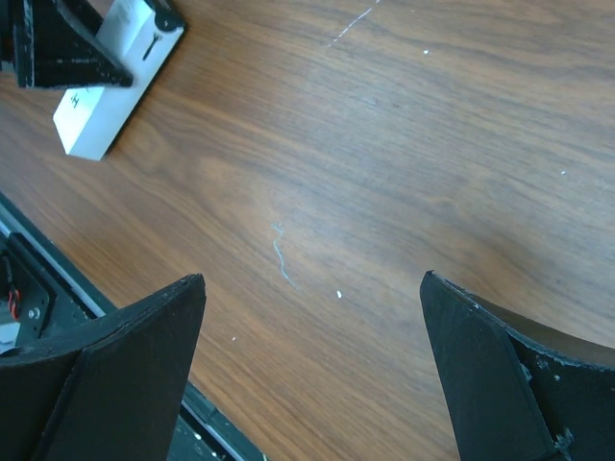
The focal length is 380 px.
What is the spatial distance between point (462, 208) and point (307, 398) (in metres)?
0.185

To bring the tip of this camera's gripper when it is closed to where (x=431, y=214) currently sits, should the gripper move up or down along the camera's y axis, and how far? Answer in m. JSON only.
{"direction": "up", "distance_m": 0.032}

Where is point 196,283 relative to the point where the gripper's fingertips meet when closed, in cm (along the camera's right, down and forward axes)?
(-4.2, 0.0, -1.0)

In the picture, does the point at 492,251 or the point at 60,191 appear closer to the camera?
the point at 492,251

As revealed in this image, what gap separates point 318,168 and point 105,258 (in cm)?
27.4

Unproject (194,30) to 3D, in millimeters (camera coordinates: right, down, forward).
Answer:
(-108, -185, 336)

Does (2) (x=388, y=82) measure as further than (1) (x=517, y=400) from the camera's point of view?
Yes

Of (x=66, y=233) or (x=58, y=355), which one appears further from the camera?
(x=66, y=233)

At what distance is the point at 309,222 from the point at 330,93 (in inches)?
3.78

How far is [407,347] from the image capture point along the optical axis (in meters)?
0.258

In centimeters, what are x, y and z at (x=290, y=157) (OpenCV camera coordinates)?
(-1.9, -6.1, 29.5)

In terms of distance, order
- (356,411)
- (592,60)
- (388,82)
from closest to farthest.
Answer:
(592,60) < (388,82) < (356,411)

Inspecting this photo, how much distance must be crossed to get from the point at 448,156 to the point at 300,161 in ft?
0.358

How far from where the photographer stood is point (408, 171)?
0.252 metres

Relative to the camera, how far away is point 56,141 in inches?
17.51

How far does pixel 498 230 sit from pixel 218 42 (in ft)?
0.891

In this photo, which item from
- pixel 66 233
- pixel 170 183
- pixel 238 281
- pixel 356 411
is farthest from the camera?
pixel 66 233

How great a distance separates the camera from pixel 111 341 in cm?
8.2

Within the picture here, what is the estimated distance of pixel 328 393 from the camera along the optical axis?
289 millimetres

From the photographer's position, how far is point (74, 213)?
0.433 m

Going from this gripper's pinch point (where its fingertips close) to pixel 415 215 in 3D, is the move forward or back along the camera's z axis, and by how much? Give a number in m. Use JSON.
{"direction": "forward", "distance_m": 0.102}

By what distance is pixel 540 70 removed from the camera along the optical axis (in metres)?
0.214

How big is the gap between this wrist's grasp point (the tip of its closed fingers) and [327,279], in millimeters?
136

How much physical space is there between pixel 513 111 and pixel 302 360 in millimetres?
227

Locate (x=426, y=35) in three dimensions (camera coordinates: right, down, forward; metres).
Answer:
(0.072, -0.131, 0.243)

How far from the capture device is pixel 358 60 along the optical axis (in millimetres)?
265

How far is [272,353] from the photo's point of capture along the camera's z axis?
1.021ft
